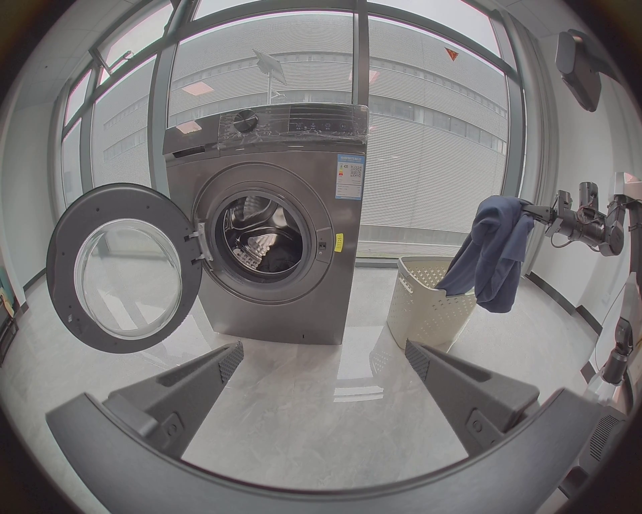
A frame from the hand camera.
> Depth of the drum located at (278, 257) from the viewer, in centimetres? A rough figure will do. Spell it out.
Sixty-five centimetres
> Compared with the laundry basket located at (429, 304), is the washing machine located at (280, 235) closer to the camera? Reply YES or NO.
NO
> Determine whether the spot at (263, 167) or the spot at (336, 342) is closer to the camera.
The spot at (263, 167)
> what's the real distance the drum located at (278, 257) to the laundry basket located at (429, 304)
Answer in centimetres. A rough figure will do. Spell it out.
Fifty-eight centimetres
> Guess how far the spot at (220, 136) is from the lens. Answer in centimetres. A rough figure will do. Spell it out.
Thirty-five centimetres
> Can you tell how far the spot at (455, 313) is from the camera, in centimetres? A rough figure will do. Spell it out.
Fifty-six centimetres
